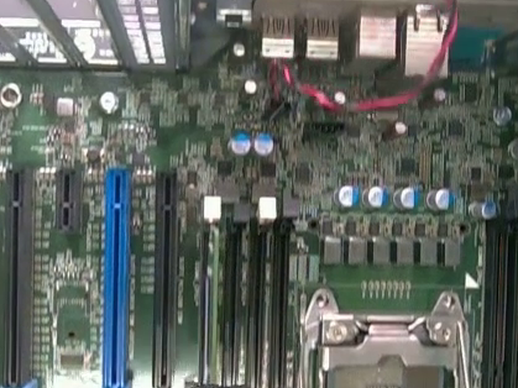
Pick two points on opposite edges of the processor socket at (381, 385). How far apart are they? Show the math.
Real size ≈ 6.8 cm
Endpoints: (317, 385), (469, 385)
Size in pixels = 469 - 317 = 152 px
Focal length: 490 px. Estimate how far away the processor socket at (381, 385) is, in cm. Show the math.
Distance = focal length * real size / size in pixels = 490 * 6.8 / 152 = 21.9 cm
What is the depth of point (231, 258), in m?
0.209
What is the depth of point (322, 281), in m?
0.212
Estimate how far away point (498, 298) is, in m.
0.213
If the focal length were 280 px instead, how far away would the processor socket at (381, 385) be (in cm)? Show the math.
Distance = focal length * real size / size in pixels = 280 * 6.8 / 152 = 12.5 cm
